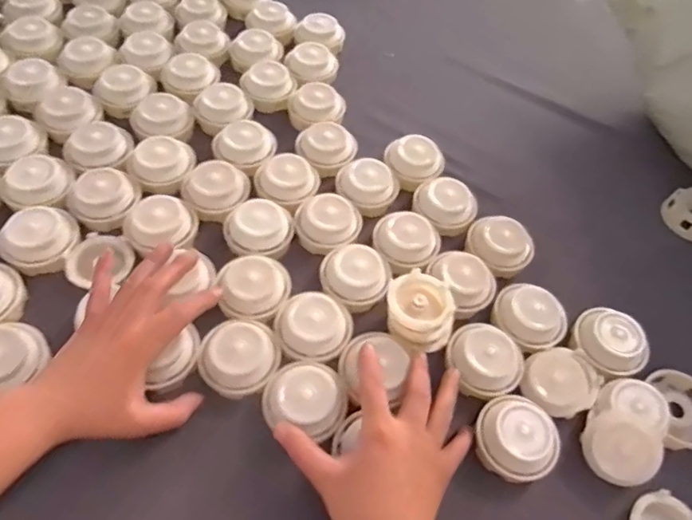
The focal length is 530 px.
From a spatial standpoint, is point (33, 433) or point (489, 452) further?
point (489, 452)

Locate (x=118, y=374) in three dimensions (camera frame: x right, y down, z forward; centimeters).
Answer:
(-15.6, 7.8, 36.4)

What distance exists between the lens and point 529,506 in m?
0.409

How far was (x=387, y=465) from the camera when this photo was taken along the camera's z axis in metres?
0.352

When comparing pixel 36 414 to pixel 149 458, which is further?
pixel 149 458

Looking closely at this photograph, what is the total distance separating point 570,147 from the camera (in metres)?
0.652

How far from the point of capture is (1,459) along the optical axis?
0.329 m

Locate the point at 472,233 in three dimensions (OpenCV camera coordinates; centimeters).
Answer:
(12.5, -2.6, 52.4)

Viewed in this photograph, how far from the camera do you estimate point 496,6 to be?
80.9 centimetres

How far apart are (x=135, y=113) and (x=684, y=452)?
0.609 m

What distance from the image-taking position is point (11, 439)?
0.331 metres

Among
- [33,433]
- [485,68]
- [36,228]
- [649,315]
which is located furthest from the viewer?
[485,68]

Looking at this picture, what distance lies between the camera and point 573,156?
2.120 ft

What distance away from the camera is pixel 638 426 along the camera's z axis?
40.6cm

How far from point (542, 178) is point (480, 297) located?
247 millimetres

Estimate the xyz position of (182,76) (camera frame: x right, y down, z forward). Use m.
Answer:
(-0.186, -0.209, 0.605)

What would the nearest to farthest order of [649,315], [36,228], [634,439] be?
[634,439] → [36,228] → [649,315]

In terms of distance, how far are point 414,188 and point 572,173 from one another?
22.3cm

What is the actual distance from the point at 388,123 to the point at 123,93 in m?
0.300

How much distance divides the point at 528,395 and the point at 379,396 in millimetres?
139

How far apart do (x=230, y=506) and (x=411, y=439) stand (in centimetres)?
15.0

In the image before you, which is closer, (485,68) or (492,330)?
(492,330)

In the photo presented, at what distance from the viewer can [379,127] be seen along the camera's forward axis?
0.635 metres
